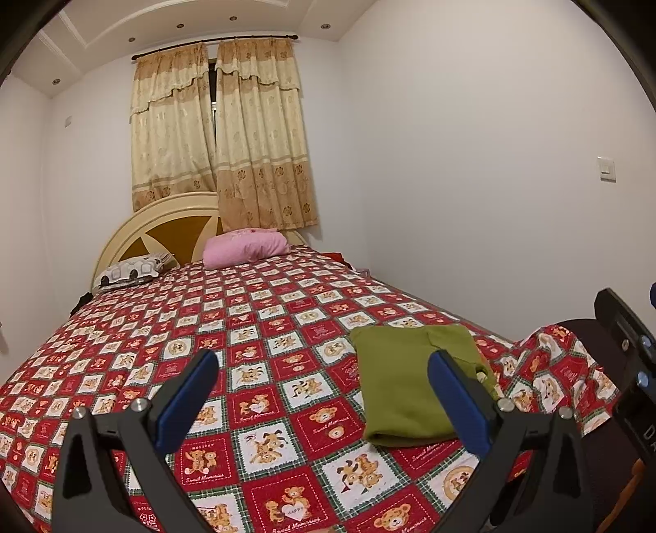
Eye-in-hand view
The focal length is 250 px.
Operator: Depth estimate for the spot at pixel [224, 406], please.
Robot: 363 millimeters.
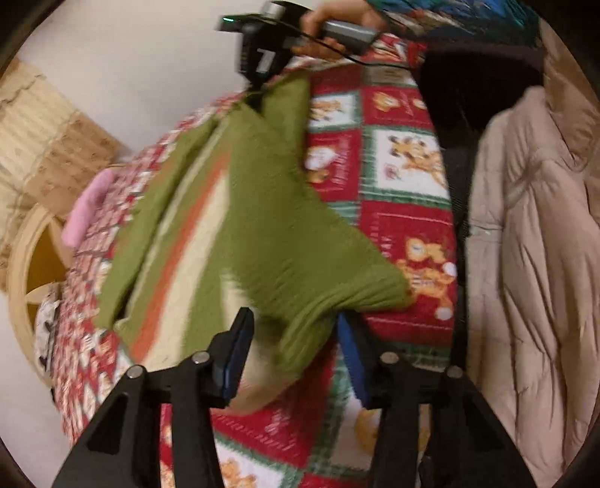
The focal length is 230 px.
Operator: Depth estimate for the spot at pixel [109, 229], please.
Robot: 519 millimeters.
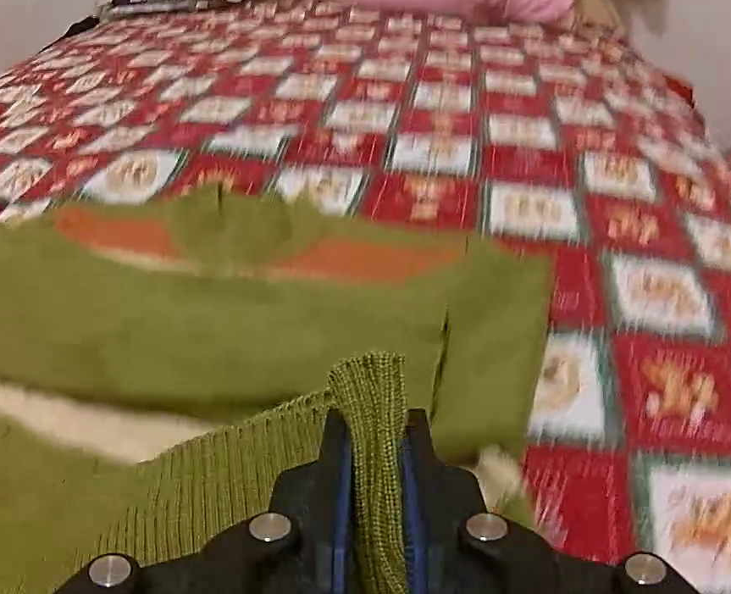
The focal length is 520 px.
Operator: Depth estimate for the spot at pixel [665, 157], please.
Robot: 521 millimeters.
